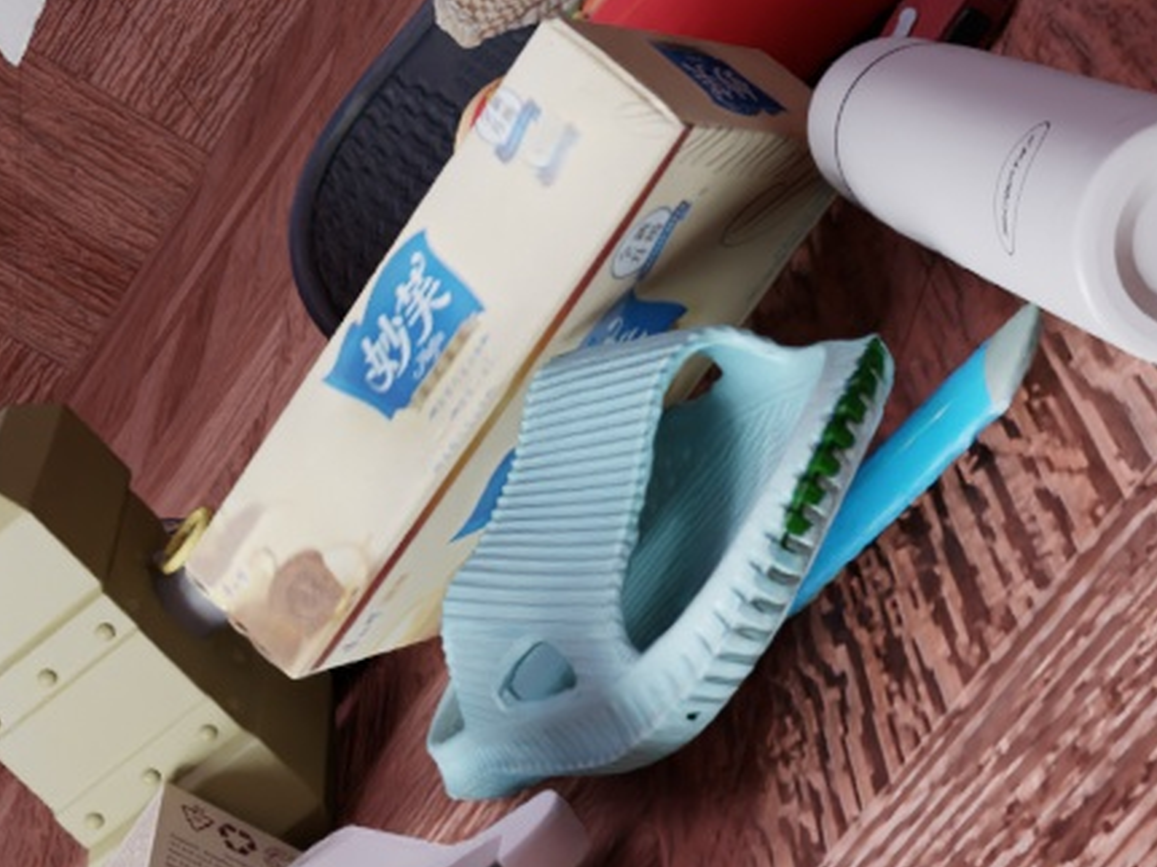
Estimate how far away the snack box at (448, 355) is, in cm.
76.1
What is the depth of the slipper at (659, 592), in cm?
67.8
